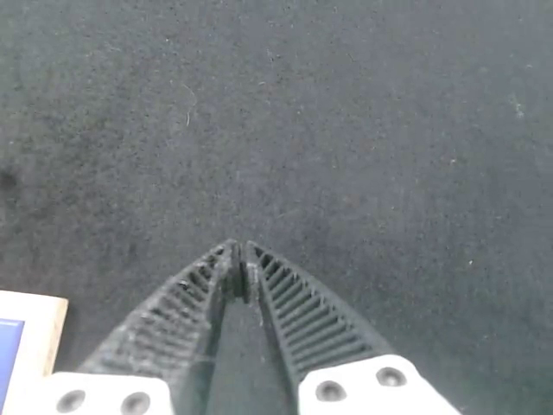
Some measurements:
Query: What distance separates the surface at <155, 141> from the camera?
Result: As far as I can tell, the surface at <155, 141> is 7.0 inches from the camera.
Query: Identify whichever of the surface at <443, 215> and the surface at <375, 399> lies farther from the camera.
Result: Comparing the surface at <443, 215> with the surface at <375, 399>, the object at greater depth is the surface at <443, 215>.
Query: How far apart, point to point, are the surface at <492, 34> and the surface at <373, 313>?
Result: Taking depth into account, the surface at <492, 34> and the surface at <373, 313> are 6.6 inches apart.
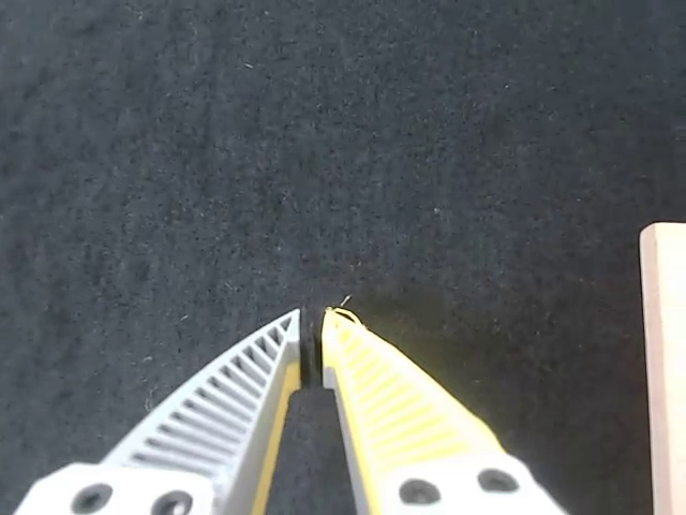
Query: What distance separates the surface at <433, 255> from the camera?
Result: As far as I can tell, the surface at <433, 255> is 5.9 inches from the camera.
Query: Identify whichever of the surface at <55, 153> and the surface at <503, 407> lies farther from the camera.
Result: Comparing the surface at <55, 153> with the surface at <503, 407>, the object at greater depth is the surface at <55, 153>.
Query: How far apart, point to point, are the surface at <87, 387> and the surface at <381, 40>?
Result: Taking depth into account, the surface at <87, 387> and the surface at <381, 40> are 5.9 inches apart.
